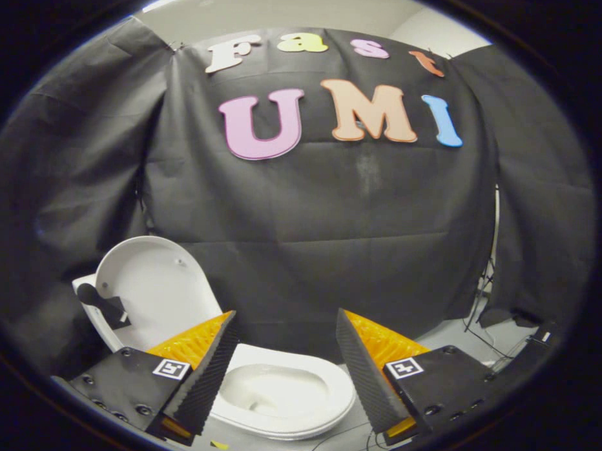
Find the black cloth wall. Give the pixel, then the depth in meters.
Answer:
(327, 237), 0.674 meters

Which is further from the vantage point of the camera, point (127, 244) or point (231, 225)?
point (231, 225)

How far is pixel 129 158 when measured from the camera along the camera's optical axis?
0.532 metres

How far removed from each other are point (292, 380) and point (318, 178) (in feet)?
2.165

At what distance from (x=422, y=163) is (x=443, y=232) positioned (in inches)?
11.89

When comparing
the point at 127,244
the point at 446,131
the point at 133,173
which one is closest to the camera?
the point at 127,244

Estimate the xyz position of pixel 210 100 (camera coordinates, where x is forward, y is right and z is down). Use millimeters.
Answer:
(639, -348, -570)

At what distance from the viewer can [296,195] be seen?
667 millimetres

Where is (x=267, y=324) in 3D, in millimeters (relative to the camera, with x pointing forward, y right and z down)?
(715, -124, 429)

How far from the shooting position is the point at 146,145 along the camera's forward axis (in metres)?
0.614

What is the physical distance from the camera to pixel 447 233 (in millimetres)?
671

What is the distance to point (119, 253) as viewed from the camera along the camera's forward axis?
306 millimetres

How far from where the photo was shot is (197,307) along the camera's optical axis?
48.3cm

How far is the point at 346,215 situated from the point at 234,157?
0.436 metres

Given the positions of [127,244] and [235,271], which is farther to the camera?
[235,271]

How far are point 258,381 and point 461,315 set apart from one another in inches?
41.88

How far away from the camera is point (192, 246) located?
693mm

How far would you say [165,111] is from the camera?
2.049 feet
